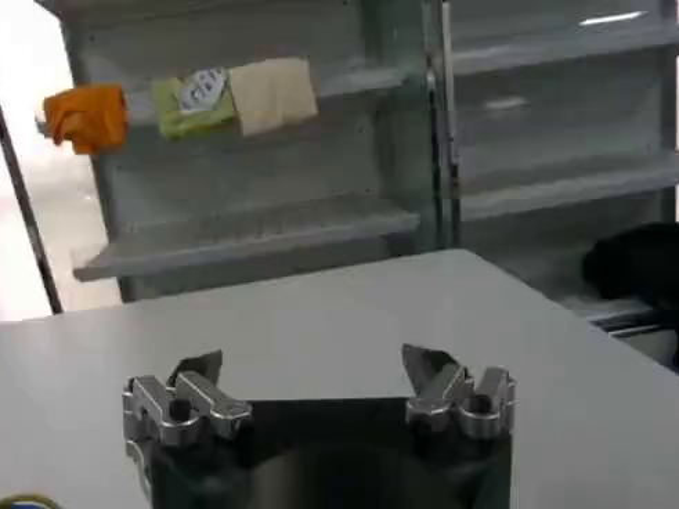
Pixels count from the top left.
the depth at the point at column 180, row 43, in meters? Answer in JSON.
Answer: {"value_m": 1.40}
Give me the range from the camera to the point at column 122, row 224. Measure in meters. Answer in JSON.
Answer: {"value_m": 1.47}
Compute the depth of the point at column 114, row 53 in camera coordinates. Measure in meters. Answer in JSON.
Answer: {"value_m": 1.37}
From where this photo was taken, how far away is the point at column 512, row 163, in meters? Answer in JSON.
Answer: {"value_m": 1.63}
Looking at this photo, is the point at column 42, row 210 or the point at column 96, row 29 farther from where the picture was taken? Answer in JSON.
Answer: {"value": "point at column 42, row 210"}
